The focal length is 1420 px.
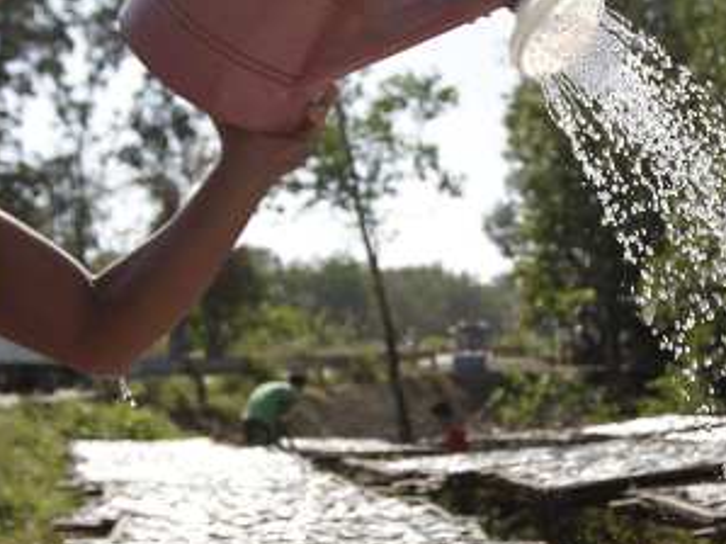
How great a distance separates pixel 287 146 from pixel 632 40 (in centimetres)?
167

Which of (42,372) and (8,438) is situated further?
(42,372)

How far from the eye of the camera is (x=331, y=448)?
16576mm

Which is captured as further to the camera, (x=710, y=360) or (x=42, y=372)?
(x=42, y=372)

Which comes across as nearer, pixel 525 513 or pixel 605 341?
pixel 525 513

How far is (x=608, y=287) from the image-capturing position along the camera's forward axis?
32.0 m

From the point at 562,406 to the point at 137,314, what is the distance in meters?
23.6

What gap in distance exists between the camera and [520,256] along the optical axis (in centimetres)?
3249

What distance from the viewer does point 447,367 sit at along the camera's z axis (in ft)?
140

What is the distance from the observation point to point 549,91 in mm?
3668

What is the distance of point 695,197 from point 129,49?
6.92ft

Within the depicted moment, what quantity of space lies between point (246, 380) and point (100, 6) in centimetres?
1496

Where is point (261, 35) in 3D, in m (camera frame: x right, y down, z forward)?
(-0.18, -0.43, 2.65)

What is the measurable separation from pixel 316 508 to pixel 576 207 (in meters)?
22.1

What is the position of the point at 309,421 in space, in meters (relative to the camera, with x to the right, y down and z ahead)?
(-1.28, 3.62, 34.42)

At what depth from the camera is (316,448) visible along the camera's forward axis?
17.0 meters

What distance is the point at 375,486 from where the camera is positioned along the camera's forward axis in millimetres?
11666

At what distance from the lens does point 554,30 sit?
2882 millimetres

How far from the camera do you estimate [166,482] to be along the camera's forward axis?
12093 mm

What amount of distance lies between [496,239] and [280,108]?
1866 inches

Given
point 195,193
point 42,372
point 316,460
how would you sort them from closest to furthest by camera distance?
point 195,193 < point 316,460 < point 42,372

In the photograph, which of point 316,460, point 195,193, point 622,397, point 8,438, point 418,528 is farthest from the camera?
point 622,397

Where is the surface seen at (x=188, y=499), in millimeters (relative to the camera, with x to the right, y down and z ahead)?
(-1268, 1659, 10417)
